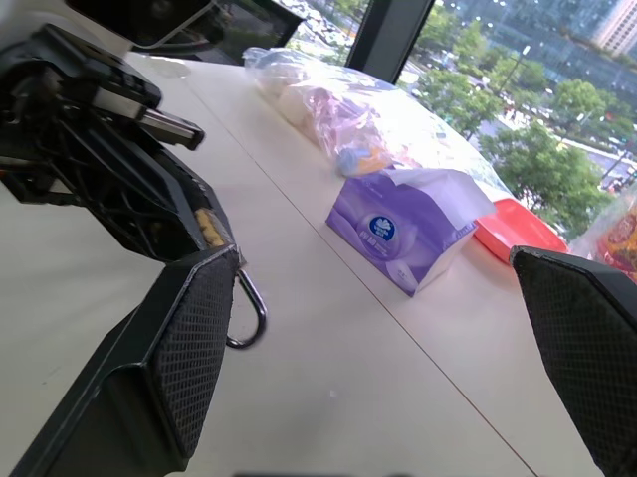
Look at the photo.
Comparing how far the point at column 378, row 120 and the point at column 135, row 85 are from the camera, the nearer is the point at column 135, row 85.
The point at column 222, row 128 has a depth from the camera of 500 millimetres.
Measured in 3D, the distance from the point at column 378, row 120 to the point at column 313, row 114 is 90 millimetres.
